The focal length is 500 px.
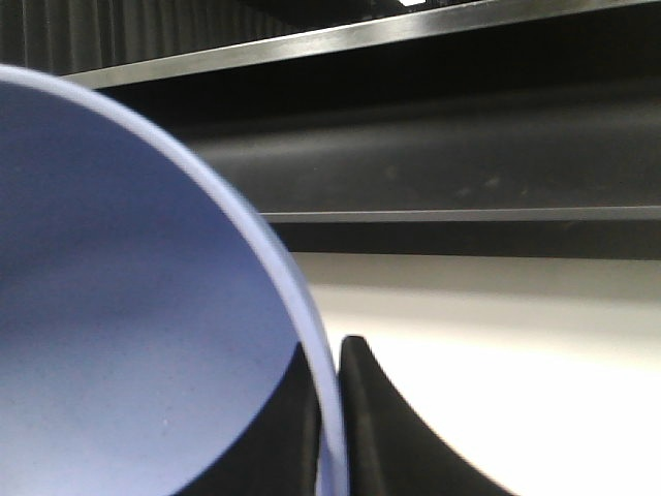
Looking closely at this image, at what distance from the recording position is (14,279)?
5.73 inches

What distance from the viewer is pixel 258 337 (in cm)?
14.1

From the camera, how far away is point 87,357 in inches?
6.00

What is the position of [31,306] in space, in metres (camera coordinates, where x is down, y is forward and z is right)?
(0.020, 0.148, -0.088)

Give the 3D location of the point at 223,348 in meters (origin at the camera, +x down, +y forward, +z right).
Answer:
(0.032, 0.145, -0.032)

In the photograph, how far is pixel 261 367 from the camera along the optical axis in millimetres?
142

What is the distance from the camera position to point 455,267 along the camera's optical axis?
36.0cm

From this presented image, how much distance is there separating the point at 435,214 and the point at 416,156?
4.0 cm

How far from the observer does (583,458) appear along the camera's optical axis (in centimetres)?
32.2

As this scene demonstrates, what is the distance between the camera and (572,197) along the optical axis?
280mm

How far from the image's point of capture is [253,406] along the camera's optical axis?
0.469 feet

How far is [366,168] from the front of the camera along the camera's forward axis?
0.329m

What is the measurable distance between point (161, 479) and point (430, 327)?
247 millimetres

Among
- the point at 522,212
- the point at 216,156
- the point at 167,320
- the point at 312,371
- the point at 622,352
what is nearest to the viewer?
the point at 312,371

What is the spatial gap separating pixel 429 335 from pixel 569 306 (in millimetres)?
95

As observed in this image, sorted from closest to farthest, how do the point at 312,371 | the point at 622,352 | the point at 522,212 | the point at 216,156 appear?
the point at 312,371 → the point at 522,212 → the point at 622,352 → the point at 216,156

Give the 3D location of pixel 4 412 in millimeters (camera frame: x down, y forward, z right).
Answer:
(51, 148, -96)

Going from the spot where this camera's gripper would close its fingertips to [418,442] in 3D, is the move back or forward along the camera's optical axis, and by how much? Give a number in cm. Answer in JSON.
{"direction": "back", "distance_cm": 4.5}

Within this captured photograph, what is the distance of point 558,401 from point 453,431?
72mm

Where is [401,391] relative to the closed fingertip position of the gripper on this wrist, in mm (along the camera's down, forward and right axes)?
(80, 253, 48)

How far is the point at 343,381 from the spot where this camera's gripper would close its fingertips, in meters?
0.025

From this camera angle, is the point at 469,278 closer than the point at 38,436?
No

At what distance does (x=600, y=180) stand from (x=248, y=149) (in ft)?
0.754

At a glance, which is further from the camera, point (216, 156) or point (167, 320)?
point (216, 156)

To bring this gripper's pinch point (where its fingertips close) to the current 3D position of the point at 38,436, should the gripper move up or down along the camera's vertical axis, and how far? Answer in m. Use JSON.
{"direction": "down", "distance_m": 0.027}

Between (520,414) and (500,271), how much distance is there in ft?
0.313

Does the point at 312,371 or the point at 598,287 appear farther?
the point at 598,287
